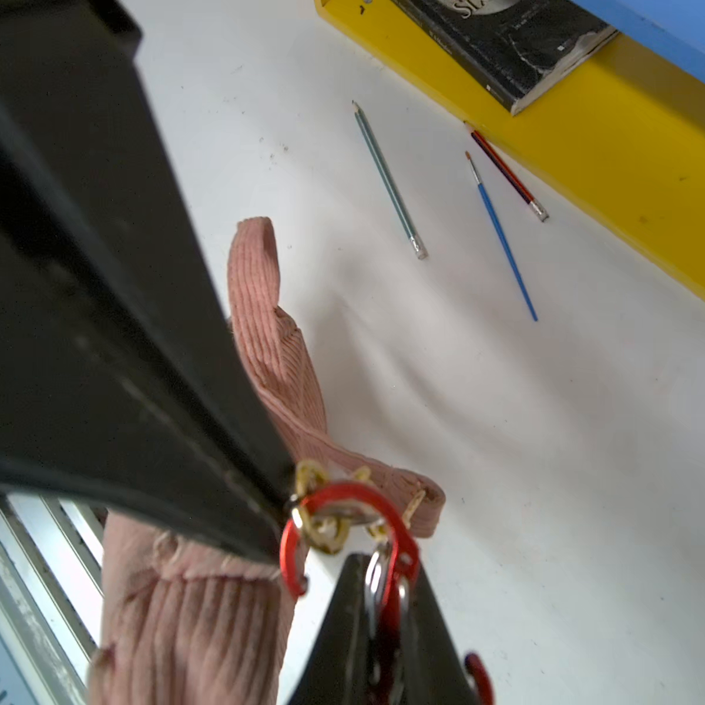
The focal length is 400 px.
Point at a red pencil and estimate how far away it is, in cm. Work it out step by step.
Position in the image: (479, 138)
Opposite edges: (472, 130), (546, 219)
Size in pixels = sqrt((546 - 472)^2 + (219 - 130)^2) = 116 px
Real size: about 10.5 cm
Depth = focal length * real size / size in pixels = 400 * 10.5 / 116 = 36.2 cm
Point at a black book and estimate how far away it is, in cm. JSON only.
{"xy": [518, 42], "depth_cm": 35.9}
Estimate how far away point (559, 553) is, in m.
0.287
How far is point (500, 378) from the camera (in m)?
0.319
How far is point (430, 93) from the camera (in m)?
0.383
